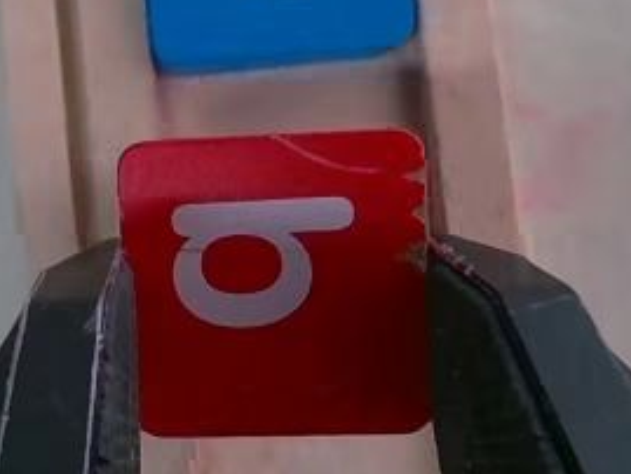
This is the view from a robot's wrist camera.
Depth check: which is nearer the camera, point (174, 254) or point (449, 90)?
point (174, 254)
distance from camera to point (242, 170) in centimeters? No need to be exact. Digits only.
9
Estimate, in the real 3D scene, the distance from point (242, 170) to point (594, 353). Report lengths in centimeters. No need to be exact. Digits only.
4
